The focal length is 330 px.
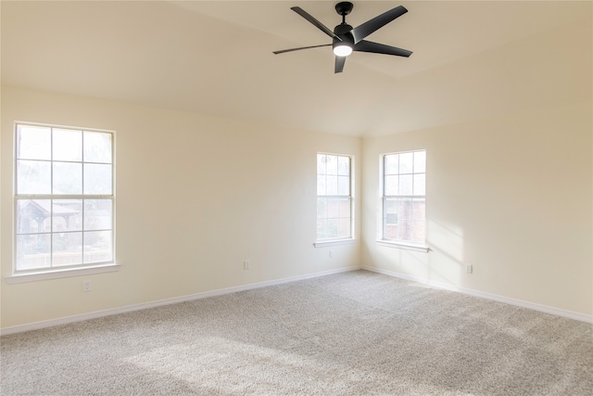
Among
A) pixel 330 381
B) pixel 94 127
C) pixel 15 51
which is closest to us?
pixel 330 381

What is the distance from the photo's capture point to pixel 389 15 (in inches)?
93.5

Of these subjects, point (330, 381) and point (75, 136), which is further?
point (75, 136)

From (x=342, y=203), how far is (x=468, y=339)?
3.18 m

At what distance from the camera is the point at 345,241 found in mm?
5805

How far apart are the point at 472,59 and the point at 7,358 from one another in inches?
213

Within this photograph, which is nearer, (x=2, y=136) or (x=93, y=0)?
(x=93, y=0)

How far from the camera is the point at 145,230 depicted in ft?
12.8

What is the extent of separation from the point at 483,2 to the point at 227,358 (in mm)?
3714

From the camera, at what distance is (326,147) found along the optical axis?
18.2 feet

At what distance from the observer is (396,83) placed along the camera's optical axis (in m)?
4.64

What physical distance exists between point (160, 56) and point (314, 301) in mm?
3323

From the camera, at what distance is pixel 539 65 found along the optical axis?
11.3ft

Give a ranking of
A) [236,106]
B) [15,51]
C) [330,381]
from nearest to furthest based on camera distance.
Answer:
[330,381]
[15,51]
[236,106]

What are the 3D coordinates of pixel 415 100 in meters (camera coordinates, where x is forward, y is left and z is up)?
(4.66, -1.70, 1.39)

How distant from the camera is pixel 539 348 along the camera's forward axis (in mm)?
2926

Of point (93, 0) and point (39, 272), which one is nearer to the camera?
point (93, 0)

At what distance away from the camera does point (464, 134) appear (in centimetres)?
458

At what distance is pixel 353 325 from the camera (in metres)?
3.40

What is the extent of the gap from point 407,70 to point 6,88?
14.6 ft

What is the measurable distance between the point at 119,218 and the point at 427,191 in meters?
4.28

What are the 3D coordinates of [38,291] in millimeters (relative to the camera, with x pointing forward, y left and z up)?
(3332, 2637, -956)

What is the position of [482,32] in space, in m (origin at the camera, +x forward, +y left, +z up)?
(3.23, -1.84, 1.63)
